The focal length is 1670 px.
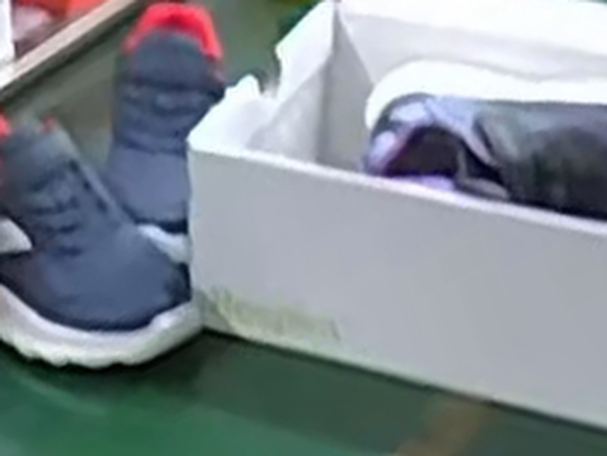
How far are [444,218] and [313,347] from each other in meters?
0.100

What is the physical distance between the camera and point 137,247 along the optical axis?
0.922 metres

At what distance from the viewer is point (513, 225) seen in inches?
34.48

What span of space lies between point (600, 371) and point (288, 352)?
0.162 metres

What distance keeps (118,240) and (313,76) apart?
186mm

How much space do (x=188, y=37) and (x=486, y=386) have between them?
0.304 m

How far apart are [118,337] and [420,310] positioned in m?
0.174

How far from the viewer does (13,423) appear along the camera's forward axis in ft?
3.220

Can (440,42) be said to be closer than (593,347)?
No

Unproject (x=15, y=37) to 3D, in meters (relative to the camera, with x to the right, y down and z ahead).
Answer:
(-0.207, -0.137, 1.191)

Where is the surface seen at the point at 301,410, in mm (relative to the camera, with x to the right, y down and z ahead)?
(-2, 97, 900)

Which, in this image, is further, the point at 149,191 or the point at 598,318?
the point at 149,191

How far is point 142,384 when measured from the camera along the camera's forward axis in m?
0.939

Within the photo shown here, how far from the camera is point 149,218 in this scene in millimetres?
943

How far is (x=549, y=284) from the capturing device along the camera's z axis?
87.9 centimetres

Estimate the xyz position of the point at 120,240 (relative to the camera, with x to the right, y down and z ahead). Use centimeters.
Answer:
(-10.1, 0.7, 92.2)

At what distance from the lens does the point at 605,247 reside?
0.843 metres

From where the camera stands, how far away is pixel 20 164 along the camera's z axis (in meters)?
0.908

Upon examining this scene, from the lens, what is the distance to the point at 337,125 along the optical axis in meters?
1.058

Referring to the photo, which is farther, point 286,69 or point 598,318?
point 286,69

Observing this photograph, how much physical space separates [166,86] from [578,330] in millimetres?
277
